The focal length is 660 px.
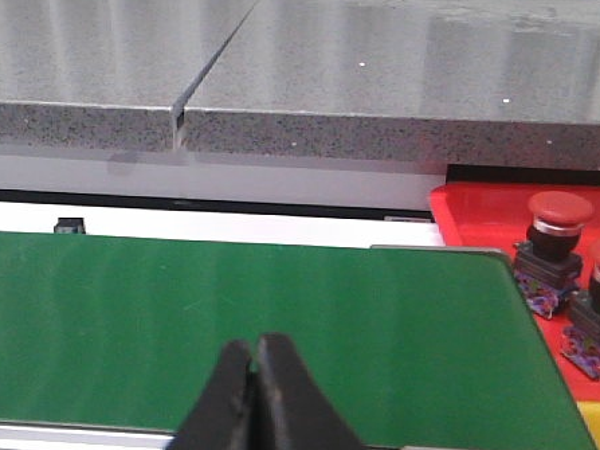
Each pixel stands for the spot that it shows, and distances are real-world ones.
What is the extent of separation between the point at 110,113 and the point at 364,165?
21.2 centimetres

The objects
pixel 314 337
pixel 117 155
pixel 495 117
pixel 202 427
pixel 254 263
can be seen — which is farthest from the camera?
pixel 117 155

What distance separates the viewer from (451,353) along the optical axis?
30.4 centimetres

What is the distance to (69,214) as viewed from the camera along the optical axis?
0.558 m

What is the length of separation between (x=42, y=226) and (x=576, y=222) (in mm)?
400

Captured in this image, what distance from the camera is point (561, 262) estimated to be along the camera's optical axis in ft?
1.425

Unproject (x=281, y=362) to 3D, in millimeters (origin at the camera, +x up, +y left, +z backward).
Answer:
(-21, 3, -102)

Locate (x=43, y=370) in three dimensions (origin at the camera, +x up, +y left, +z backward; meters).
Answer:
(-0.062, 0.110, -0.279)

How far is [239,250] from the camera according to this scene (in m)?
0.374

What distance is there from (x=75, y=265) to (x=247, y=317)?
0.342 ft

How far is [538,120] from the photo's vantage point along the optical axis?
51.7 centimetres

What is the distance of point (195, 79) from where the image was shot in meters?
0.595

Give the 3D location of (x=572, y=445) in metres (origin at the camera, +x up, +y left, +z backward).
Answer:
(-0.082, -0.101, -0.260)

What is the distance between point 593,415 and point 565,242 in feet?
0.404

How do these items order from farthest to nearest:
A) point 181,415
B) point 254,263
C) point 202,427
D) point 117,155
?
point 117,155 → point 254,263 → point 181,415 → point 202,427

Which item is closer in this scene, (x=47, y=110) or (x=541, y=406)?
(x=541, y=406)

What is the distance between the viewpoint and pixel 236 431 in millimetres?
83

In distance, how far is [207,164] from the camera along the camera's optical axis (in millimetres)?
558

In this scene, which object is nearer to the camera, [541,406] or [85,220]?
[541,406]

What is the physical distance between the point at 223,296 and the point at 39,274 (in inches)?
3.93

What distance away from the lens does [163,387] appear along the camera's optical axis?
0.899ft

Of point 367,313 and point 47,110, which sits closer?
point 367,313

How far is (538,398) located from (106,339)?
0.616 ft
